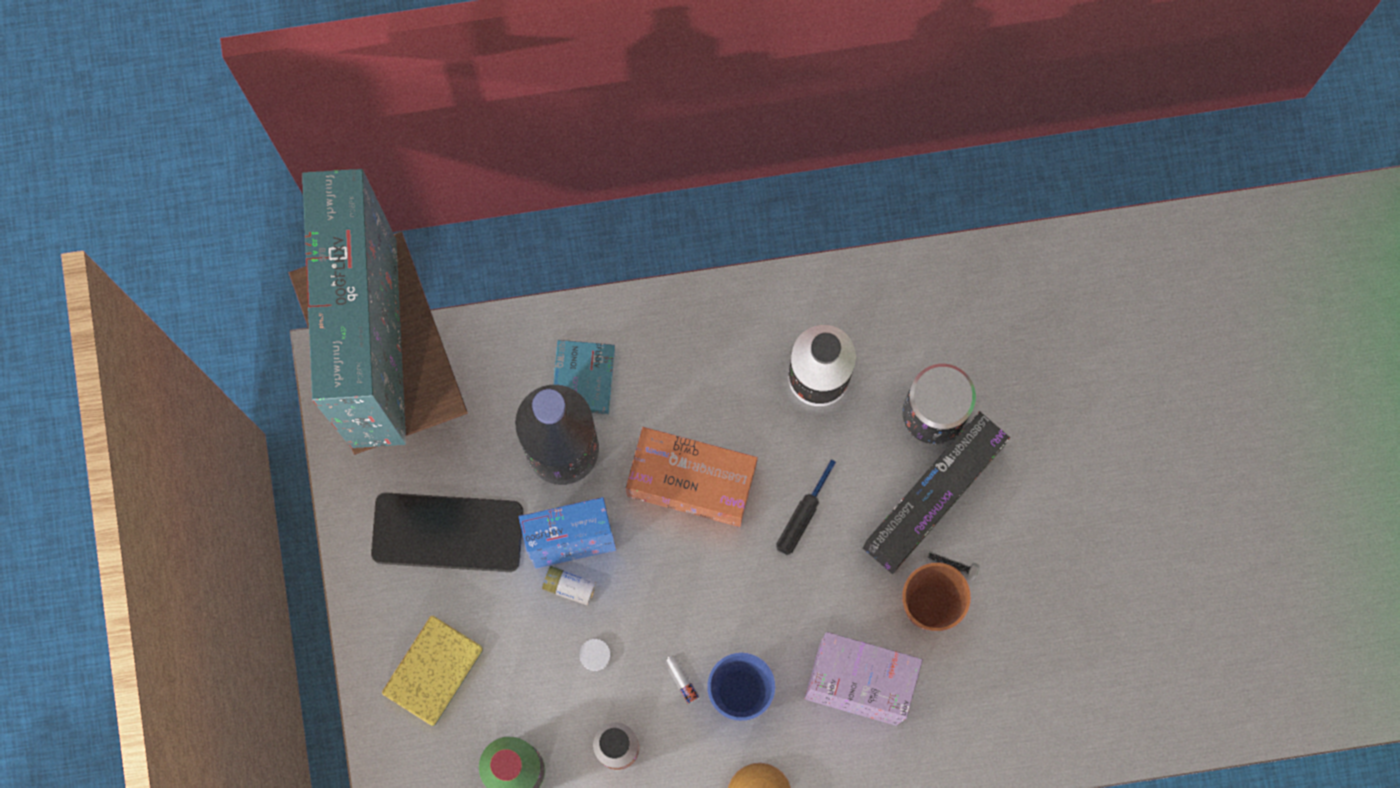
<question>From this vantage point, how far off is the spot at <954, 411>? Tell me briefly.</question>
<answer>The depth of the spot at <954, 411> is 10.1 feet.</answer>
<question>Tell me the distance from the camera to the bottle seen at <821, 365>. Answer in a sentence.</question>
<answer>The camera is separated from the bottle seen at <821, 365> by 10.0 feet.</answer>
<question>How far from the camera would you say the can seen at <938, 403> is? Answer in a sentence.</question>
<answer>In this image, the depth of the can seen at <938, 403> is roughly 10.1 feet.</answer>
